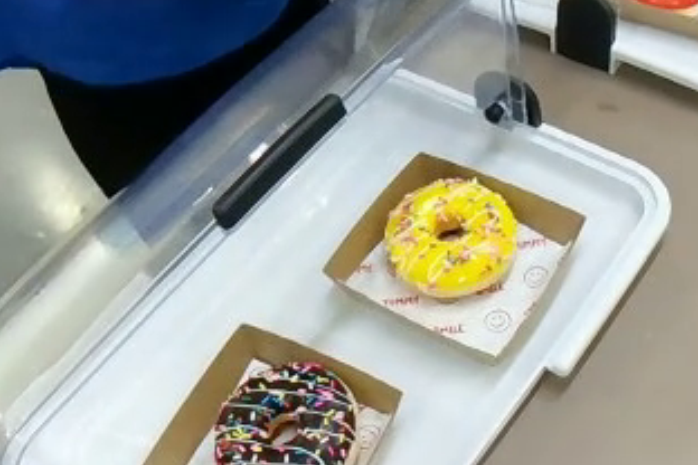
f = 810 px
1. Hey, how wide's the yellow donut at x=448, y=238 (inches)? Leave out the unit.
3.6
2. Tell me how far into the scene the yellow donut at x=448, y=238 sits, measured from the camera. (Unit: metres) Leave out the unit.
0.573
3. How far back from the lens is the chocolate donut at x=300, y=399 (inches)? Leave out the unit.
19.7
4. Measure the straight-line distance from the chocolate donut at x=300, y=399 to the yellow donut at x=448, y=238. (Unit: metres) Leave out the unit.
0.160
